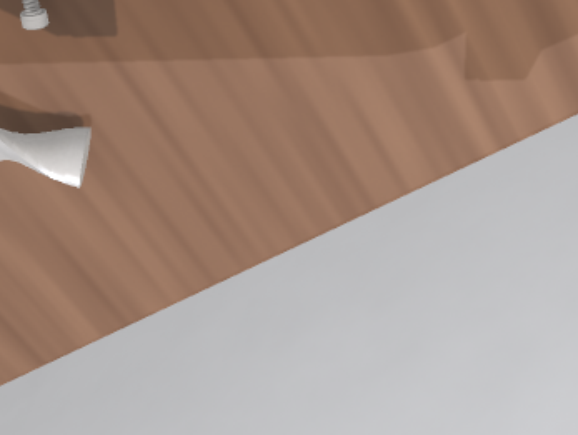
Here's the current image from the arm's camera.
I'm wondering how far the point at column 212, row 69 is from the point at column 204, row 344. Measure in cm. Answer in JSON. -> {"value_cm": 59.5}
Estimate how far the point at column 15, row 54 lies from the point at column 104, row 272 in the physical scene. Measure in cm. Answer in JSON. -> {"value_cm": 5.2}
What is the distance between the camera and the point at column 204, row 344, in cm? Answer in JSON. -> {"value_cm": 74.5}
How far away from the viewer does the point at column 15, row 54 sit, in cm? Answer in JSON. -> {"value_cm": 16.7}
